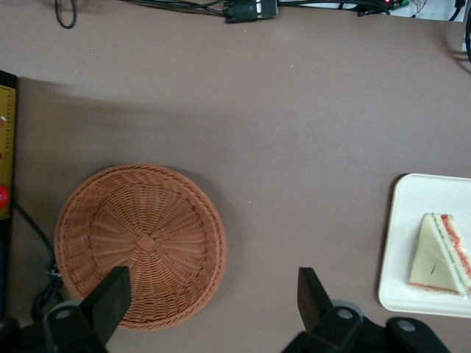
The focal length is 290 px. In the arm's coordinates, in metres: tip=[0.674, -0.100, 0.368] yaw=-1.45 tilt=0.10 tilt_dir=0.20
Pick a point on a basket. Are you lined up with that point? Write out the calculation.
Basket: pixel (140, 217)
Spot straight below the gripper: (231, 194)
Offset right in the picture ≈ -0.165 m
Offset up in the picture ≈ -0.037 m
Picture right, in the arm's axes = (cos(yaw), sin(yaw)) = (cos(-1.45), sin(-1.45)) = (0.121, -0.993)
Picture up, in the arm's axes = (-sin(yaw), cos(yaw)) = (0.993, 0.121)
Move = offset right × picture right + offset up × picture up = -0.165 × (0.121, -0.993) + (-0.037) × (0.993, 0.121) = (-0.057, 0.159) m
Goal = tip + move = (0.674, -0.100) + (-0.057, 0.159) = (0.617, 0.059) m
Distance to move = √((-0.057)² + 0.159²) = 0.169 m
Lined up (within 0.02 m)? 0.169 ≥ 0.02, so no
